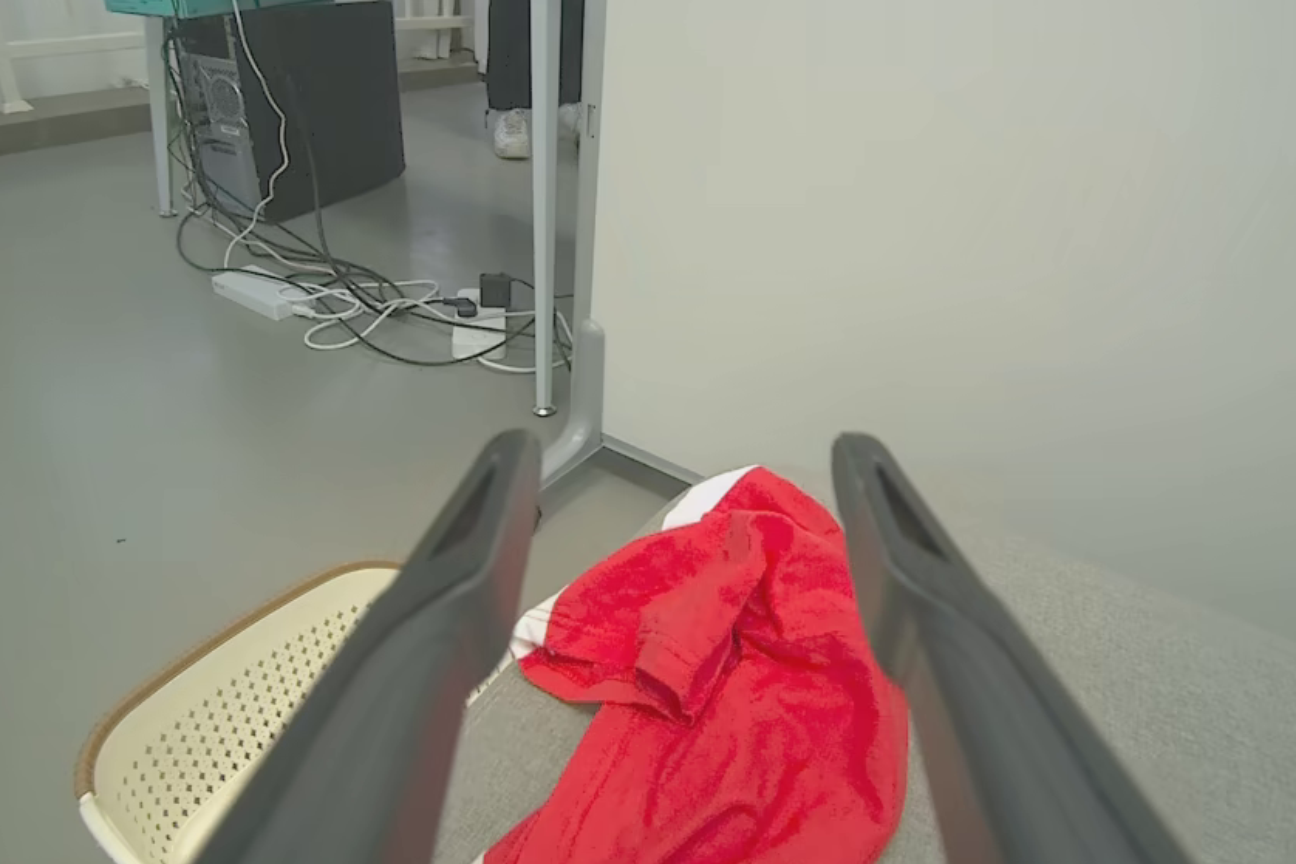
Question: How much distance separates the camera from the dark computer tower? Answer in cm. Digits only.
Answer: 187.9

Question: How much distance separates the camera from the garment at (716, 816)? Answer in cm. Digits only.
Answer: 29.5

Question: Is the dark computer tower more than 83 centimeters wide, edge to edge?
Answer: No.

